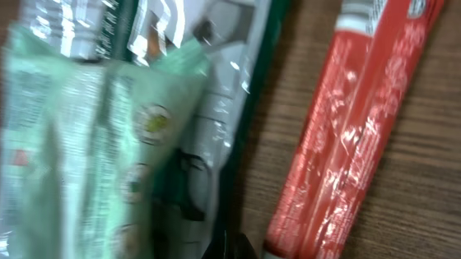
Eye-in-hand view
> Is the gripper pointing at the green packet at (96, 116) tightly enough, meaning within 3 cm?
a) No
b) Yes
a)
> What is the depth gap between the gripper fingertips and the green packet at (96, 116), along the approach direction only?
0.8 cm
